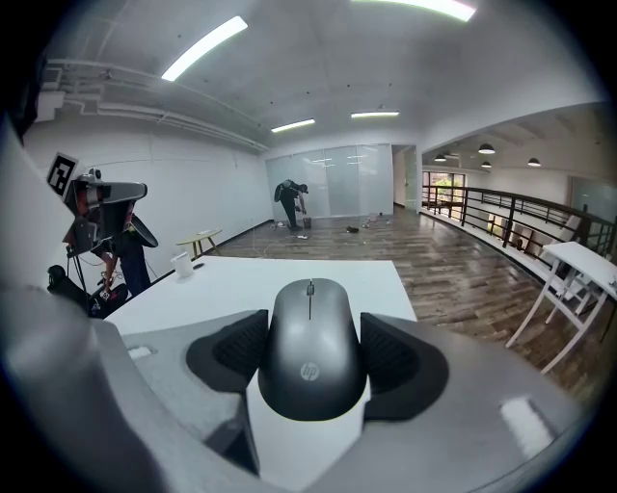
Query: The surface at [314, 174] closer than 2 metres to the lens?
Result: no
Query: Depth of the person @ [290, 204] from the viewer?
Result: 3.50 metres
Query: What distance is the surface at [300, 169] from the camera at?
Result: 4.53 metres
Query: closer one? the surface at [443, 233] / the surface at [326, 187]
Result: the surface at [443, 233]
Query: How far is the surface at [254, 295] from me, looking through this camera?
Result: 0.35 metres
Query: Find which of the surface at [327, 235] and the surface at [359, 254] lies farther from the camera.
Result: the surface at [327, 235]
